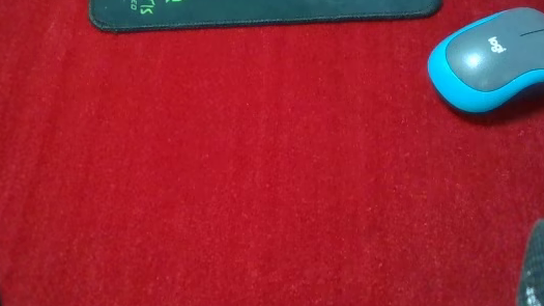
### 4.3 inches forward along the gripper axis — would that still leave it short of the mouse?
yep

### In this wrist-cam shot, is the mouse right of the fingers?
yep

